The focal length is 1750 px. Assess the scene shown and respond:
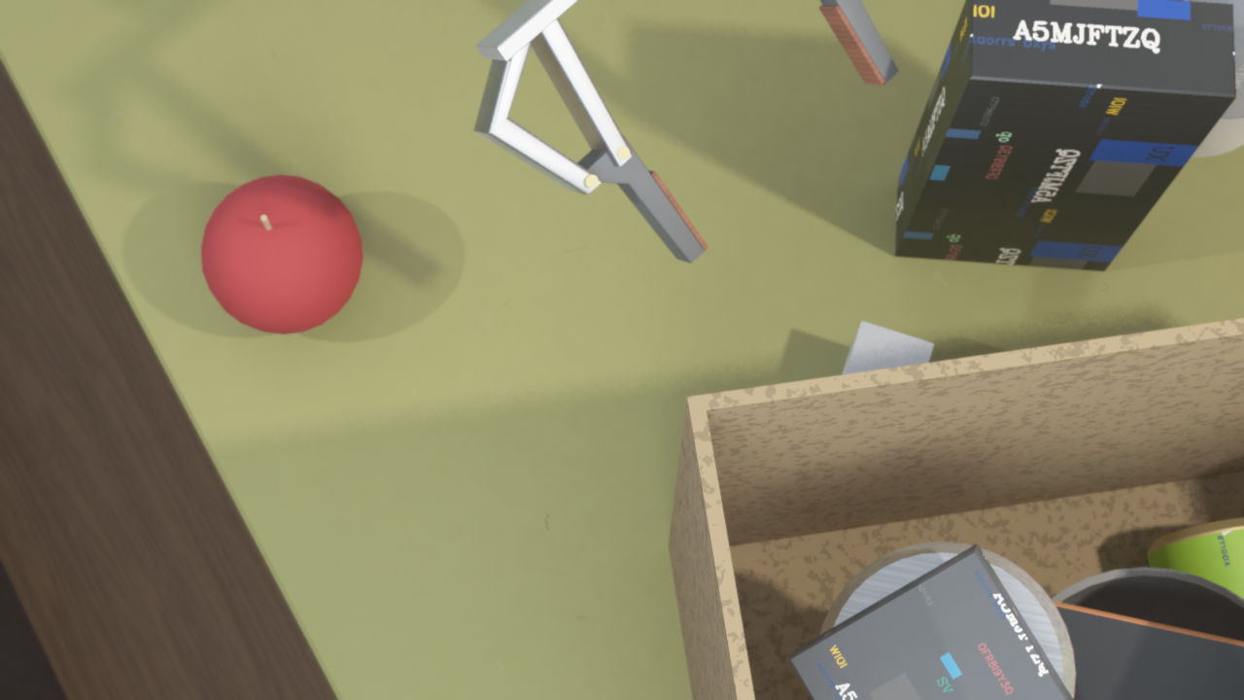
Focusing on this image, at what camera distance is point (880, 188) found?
2.550 feet

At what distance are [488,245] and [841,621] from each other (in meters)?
0.264

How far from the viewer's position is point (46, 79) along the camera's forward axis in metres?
0.793

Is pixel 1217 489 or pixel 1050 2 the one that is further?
pixel 1217 489

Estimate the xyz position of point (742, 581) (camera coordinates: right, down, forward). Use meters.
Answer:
(0.049, 0.096, 0.720)

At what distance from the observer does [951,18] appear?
80.3 centimetres

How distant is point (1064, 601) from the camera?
63.6 cm

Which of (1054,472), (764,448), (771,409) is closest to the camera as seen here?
(771,409)

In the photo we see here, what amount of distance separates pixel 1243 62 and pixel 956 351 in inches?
6.49

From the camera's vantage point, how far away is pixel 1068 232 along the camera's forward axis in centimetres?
72.6

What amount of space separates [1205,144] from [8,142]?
3.819 ft

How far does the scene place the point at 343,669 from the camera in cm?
71.2

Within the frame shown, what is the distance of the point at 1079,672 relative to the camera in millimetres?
606

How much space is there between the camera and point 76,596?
1.466 m

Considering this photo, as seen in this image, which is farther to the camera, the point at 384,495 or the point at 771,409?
the point at 384,495

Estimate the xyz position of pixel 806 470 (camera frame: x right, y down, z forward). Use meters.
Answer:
(0.064, 0.042, 0.611)

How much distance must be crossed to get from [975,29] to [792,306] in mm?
185
